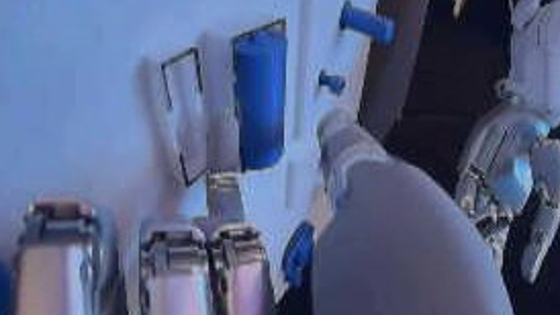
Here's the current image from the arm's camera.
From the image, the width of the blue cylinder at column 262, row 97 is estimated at 2.7 cm.
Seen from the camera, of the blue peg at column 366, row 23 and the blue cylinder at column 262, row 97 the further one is the blue peg.
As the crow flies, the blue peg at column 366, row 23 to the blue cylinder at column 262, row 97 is 12.3 cm.
